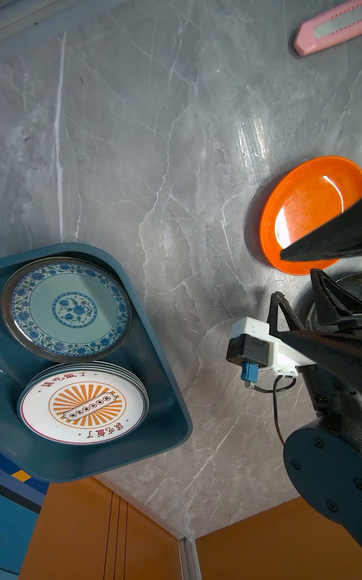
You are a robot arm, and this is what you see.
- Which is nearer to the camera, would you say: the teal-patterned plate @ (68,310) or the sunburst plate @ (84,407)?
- the teal-patterned plate
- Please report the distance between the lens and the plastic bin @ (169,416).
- 37.1 cm
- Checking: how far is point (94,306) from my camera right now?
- 28.1 cm
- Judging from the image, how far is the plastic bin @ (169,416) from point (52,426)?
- 18.4 cm
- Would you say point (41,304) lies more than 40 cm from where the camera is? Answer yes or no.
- no
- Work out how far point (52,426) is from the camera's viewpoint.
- 33.6 cm
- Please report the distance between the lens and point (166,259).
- 28.6 cm
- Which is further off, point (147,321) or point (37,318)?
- point (37,318)
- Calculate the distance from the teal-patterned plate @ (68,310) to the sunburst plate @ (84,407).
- 17.1 cm
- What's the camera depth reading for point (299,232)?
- 29.8 cm
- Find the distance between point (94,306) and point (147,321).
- 8.7 cm
